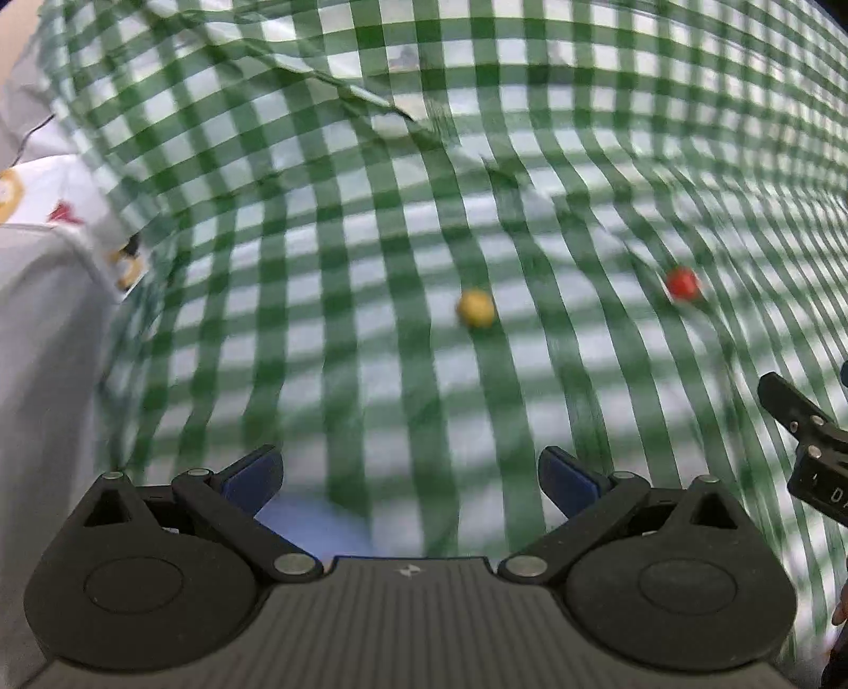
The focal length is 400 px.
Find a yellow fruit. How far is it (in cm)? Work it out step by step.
Pixel: (475, 307)
Endpoints: (476, 289), (476, 327)
Size in pixels = 327 - 289 = 38 px
Actual size: about 3.1 cm
Depth = focal length * actual size / size in pixels = 400 * 3.1 / 38 = 32.6 cm
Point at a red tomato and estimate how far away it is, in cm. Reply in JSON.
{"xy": [681, 281], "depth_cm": 31.0}
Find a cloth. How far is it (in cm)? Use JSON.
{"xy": [319, 170], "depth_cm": 38.2}
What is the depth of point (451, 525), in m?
0.24
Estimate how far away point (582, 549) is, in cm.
6.2
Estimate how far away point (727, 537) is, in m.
0.05
